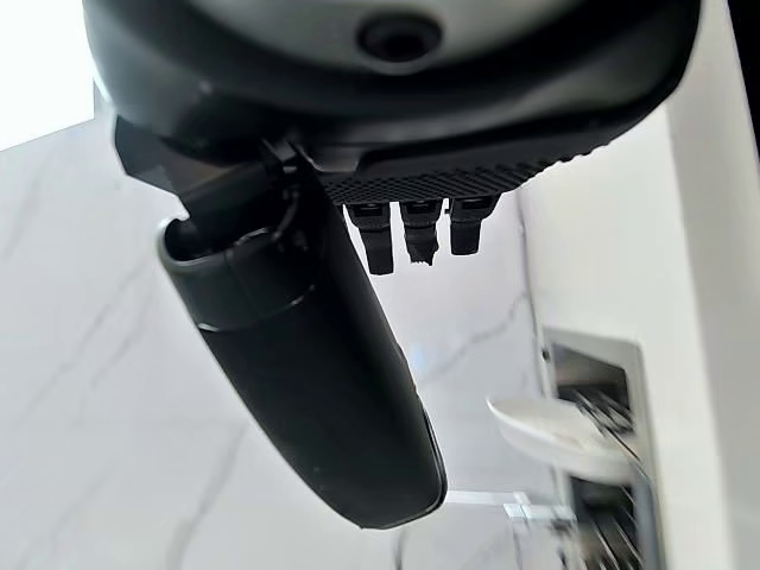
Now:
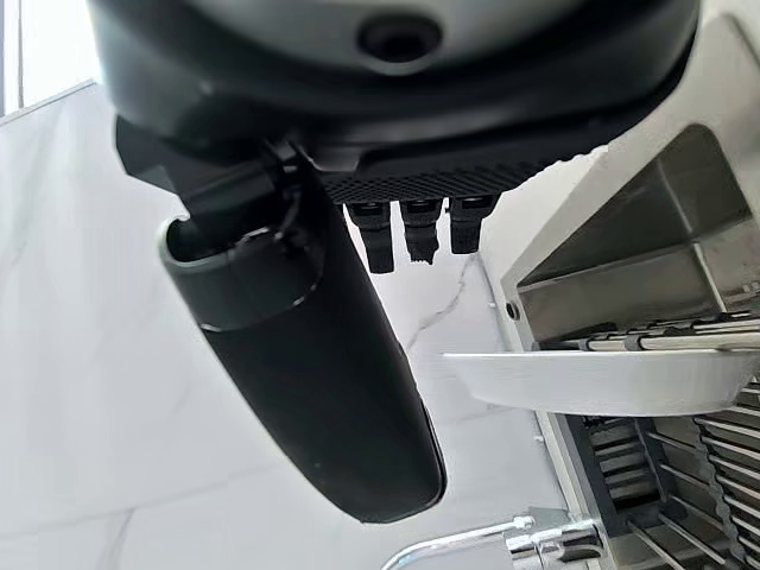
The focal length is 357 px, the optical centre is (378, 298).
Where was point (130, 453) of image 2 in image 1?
hidden
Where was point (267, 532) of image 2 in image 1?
hidden
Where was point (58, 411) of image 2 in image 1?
hidden
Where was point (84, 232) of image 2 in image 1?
hidden
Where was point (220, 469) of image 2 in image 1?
hidden
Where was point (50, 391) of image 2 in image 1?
hidden
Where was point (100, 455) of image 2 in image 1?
hidden
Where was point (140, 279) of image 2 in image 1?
hidden
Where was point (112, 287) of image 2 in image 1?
hidden
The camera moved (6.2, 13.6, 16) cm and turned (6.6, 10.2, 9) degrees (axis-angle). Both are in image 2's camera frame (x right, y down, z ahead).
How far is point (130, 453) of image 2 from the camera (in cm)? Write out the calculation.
In image 1: hidden, so can't triangulate
Depth by eye ≈ 61.0 cm
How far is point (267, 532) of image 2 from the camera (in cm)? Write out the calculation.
In image 1: hidden, so can't triangulate
Depth by eye ≈ 55.4 cm
